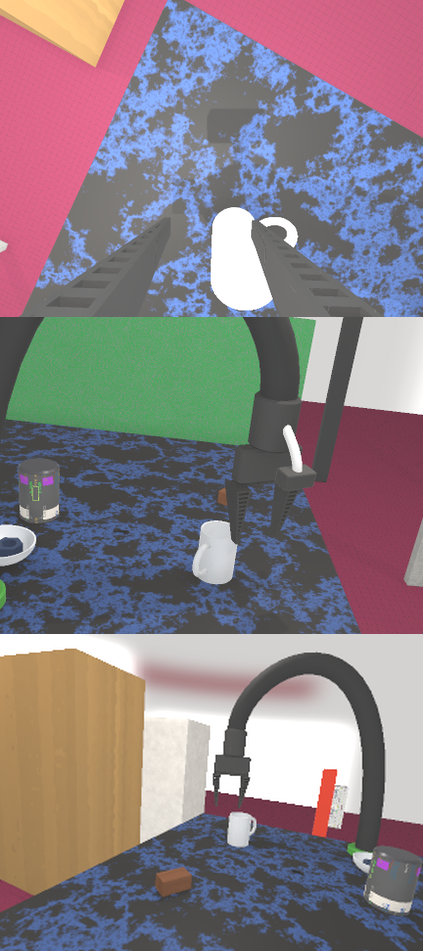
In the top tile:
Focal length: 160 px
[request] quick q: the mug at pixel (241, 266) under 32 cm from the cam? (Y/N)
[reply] Y
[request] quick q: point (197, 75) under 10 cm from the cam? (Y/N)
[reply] N
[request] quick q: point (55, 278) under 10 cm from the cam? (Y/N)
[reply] N
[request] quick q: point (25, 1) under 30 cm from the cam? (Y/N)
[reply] N
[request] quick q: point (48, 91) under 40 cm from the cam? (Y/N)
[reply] N
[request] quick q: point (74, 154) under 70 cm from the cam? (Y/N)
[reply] N
